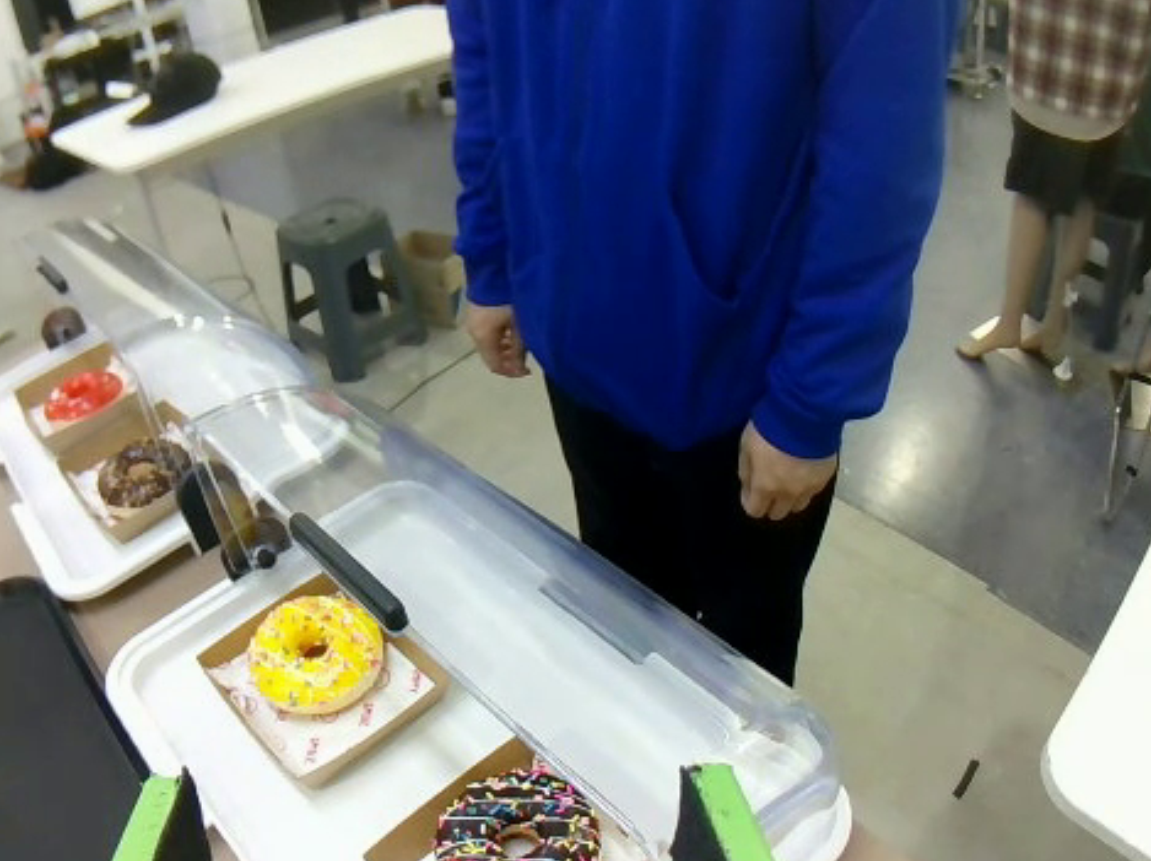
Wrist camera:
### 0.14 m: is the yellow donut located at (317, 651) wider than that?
No.

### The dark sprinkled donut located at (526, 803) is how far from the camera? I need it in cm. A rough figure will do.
That's 49 cm.

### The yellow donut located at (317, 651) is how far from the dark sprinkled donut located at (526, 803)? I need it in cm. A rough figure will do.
Looks like 20 cm.

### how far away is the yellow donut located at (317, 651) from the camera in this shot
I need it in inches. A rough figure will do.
Approximately 24 in.

